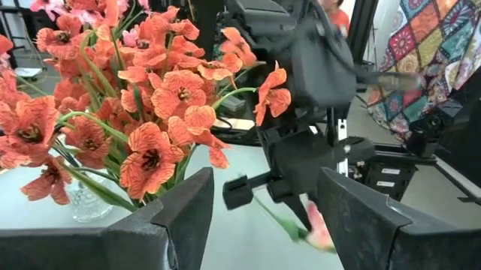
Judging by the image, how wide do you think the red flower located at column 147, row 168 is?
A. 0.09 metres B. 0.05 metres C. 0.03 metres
C
